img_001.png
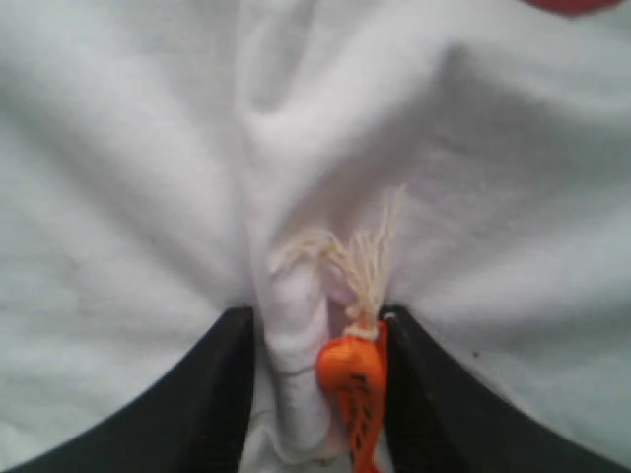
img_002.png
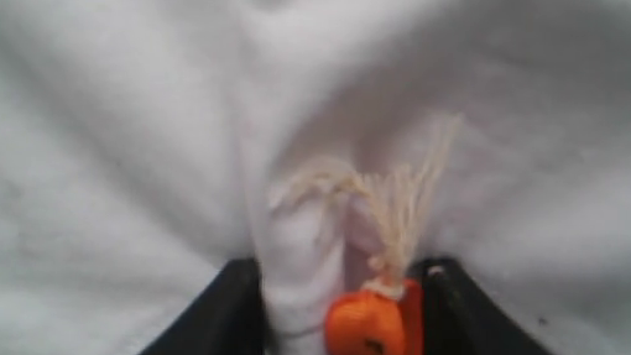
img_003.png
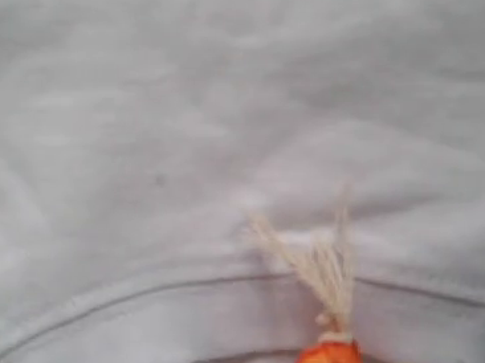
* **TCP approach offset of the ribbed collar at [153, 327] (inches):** 0.8
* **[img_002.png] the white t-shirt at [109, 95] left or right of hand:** left
